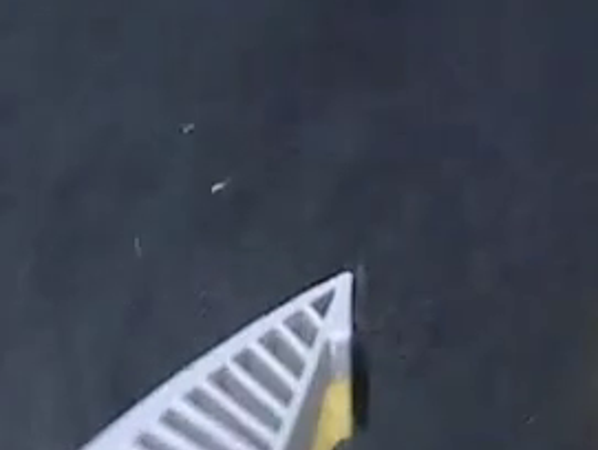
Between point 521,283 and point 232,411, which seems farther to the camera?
point 521,283

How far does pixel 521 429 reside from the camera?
0.228 meters

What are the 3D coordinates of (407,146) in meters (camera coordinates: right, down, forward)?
(0.025, -0.018, 0.234)

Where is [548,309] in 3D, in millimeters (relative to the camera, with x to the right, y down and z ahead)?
(57, 20, 228)

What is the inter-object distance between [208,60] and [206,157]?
2.3 cm

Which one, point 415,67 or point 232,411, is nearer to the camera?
point 232,411

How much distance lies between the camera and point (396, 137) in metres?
0.234

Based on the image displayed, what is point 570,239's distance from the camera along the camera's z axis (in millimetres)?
229

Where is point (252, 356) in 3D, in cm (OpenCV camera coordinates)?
(-0.5, 1.5, 11.5)

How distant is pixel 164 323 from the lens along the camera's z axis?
23.8 cm

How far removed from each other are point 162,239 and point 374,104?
5.8cm

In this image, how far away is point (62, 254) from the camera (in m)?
0.239

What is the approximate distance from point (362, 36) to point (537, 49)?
1.64 inches

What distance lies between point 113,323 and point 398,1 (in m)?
0.100

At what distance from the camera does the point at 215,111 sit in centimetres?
23.7

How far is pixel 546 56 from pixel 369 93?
1.70 inches

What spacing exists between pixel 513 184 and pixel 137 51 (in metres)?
0.093

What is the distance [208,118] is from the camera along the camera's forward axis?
236 mm

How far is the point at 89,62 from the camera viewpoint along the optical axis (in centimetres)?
23.8

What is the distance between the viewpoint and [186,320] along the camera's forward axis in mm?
238
